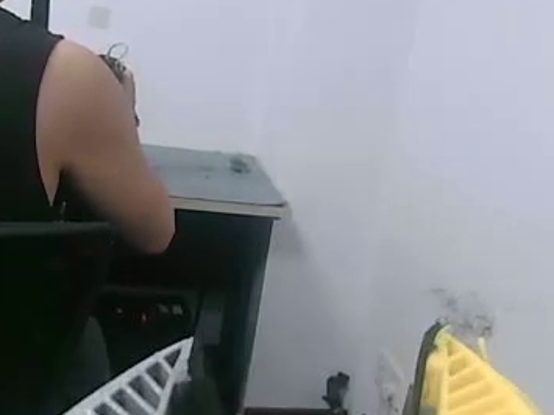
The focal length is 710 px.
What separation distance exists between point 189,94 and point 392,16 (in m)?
0.544

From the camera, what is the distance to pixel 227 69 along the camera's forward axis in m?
1.813

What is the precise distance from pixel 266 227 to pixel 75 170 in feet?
3.269

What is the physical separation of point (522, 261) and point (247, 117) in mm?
870

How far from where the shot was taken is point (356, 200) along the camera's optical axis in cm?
184.4

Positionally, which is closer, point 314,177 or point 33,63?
point 33,63

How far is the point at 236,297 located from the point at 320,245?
268 millimetres

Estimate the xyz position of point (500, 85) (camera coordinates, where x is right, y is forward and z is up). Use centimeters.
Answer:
(41.1, 131.5, 22.5)

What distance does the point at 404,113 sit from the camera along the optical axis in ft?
5.646

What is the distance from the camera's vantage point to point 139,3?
1.774m

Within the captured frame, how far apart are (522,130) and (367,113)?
1.978 feet

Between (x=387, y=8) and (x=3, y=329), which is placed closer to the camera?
(x=3, y=329)

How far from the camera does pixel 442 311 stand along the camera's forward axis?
4.782ft

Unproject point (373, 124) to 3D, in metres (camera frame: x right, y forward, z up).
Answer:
(0.244, 1.795, 0.211)

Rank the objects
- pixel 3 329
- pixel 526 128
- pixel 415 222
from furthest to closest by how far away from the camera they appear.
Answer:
1. pixel 415 222
2. pixel 526 128
3. pixel 3 329

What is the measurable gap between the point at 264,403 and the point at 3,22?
4.913 ft

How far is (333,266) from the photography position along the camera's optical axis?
1.894 meters

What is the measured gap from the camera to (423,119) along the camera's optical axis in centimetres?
161.3

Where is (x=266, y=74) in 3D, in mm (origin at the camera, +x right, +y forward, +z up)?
(-28, 1808, 339)

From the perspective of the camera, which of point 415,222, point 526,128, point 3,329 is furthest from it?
point 415,222

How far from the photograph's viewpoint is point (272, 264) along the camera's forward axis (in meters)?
1.923

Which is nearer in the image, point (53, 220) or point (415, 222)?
point (53, 220)

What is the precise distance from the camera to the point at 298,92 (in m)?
1.811
